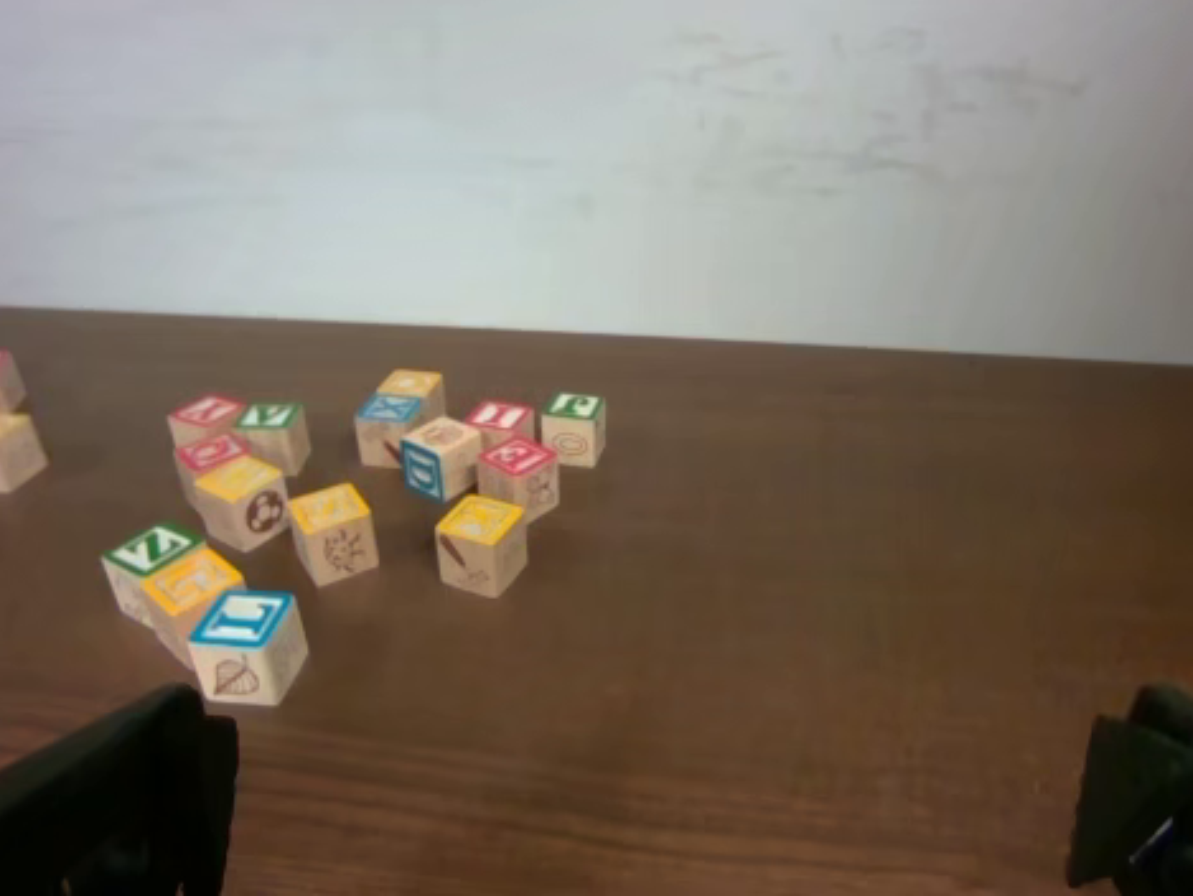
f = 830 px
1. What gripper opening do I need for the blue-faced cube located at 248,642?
Best guess: 43 millimeters.
